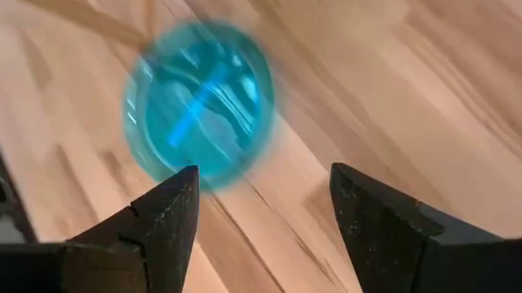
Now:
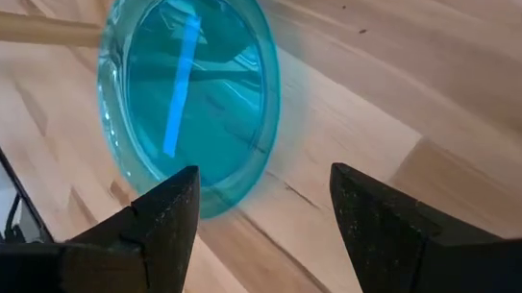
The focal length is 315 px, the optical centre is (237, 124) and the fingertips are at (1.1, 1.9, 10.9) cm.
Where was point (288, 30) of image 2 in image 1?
[282, 98]
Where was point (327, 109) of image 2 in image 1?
[290, 150]
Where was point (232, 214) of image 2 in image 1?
[211, 201]
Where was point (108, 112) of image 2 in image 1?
[135, 104]
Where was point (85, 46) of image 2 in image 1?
[123, 43]
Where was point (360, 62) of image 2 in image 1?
[314, 130]
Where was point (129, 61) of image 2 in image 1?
[161, 68]
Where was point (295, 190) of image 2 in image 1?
[260, 194]
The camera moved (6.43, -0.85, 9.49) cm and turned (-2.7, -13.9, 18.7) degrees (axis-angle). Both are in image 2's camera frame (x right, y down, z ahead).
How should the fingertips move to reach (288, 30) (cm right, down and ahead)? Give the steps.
In image 1: (282, 98)
Lens distortion: small
Without the rotation = (282, 98) rotated by (2.7, 13.9, -18.7) degrees = (349, 54)
Disparity in x = 349 − 288 = 61 px
Pixels from centre = 349 − 237 = 112 px
Depth = (focal length × move right − pixels from centre × move ahead) / disparity = (315 × 6.43 − 112 × 9.49) / 61 = (2025.45 − 1062.88) / 61 = 962.57 / 61 = 15.8 cm
Right of the camera = (x − centre x) × depth / focal length = (288 − 237) × 15.8 / 315 = 2.6 cm
Down from the camera = (y − centre y) × depth / focal length = (30 − 124) × 15.8 / 315 = -4.7 cm
From the fingertips = (right, down, depth) − fingertips = (2.6, -4.7, 15.8) − (1.1, 1.9, 10.9) = (1.5, -6.6, 4.9) cm
Between the fingers? no
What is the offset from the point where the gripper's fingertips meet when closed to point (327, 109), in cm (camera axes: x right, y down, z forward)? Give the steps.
In image 1: (290, 150)
Lens distortion: small
Without the rotation = (290, 150) rotated by (2.7, 13.9, -18.7) degrees = (376, 104)
Disparity in x = 376 − 327 = 49 px
Pixels from centre = 376 − 237 = 139 px
Depth = (focal length × move right − pixels from centre × move ahead) / disparity = (315 × 6.43 − 139 × 9.49) / 49 = (2025.45 − 1319.11) / 49 = 706.34 / 49 = 14.4 cm
Right of the camera = (x − centre x) × depth / focal length = (327 − 237) × 14.4 / 315 = 4.1 cm
Down from the camera = (y − centre y) × depth / focal length = (109 − 124) × 14.4 / 315 = -0.7 cm
From the fingertips = (right, down, depth) − fingertips = (4.1, -0.7, 14.4) − (1.1, 1.9, 10.9) = (3.0, -2.6, 3.5) cm
Between the fingers? no
